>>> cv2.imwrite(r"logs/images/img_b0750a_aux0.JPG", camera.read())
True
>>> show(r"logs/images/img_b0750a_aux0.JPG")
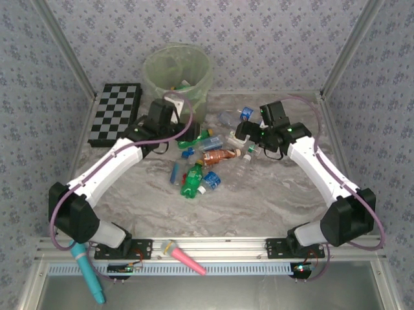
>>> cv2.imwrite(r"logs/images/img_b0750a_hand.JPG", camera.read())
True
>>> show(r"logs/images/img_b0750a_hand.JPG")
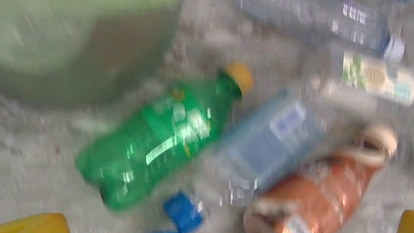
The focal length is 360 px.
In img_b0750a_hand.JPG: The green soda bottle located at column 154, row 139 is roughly 54mm across.
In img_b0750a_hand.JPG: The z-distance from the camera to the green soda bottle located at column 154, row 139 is 266mm.
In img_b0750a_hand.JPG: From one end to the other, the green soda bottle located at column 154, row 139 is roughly 155mm.
